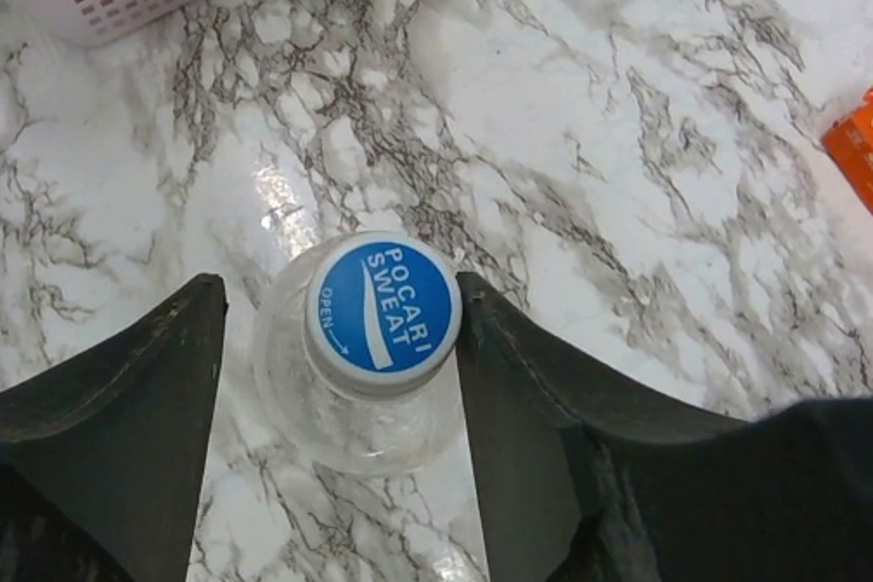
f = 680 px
- If this photo were mirrored left to right, would the orange packet at (870, 144) end up on the left half?
- Yes.
- Dragging a cursor across the photo from the right edge to the left edge, which would it pass first, the orange packet at (870, 144) or the small round whitish cap at (381, 293)?
- The orange packet.
- With a gradient filter shading the lower part of the frame, which of the orange packet at (870, 144) or the bottle at (357, 323) receives heavier shading?
- The bottle.
- A horizontal line sweeps up the photo from the bottom edge. Which of the small round whitish cap at (381, 293) or the orange packet at (870, 144) does it touch first?
- The small round whitish cap.
- Is `depth(the bottle at (357, 323)) - depth(the orange packet at (870, 144))` negative or positive?
- Negative.
